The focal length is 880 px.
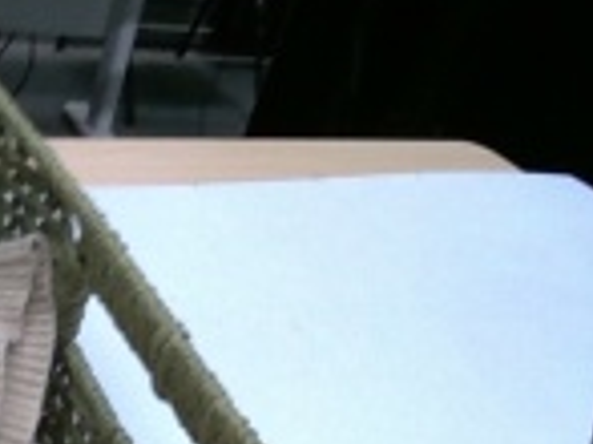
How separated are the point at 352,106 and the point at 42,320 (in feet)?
4.457

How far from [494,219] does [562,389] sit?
197 mm

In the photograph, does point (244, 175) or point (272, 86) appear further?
point (272, 86)

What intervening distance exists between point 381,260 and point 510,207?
7.62 inches

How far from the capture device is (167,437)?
33.5cm

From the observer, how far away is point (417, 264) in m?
0.555

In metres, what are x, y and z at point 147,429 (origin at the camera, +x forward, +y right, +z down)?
(0.334, -0.058, 0.081)

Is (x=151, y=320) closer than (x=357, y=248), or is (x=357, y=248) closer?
(x=151, y=320)

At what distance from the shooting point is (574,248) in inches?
26.42

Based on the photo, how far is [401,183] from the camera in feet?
2.164

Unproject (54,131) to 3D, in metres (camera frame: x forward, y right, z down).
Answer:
(2.008, -0.564, -0.215)

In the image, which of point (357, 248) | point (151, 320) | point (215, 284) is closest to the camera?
point (151, 320)

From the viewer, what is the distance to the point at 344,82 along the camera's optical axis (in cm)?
156.1

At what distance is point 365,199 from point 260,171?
73mm

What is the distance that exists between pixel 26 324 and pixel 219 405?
0.285ft

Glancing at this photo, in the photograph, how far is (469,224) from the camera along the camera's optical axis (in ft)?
2.100

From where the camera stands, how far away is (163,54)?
2.718m

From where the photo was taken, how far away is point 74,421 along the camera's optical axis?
264mm

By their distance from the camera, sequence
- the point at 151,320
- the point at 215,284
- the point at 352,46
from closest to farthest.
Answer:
the point at 151,320
the point at 215,284
the point at 352,46

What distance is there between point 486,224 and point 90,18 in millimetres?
1417

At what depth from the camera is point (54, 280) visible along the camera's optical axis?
0.864ft

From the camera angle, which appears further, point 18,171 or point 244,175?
point 244,175

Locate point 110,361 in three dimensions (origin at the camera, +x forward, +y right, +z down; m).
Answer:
(0.361, -0.078, 0.059)
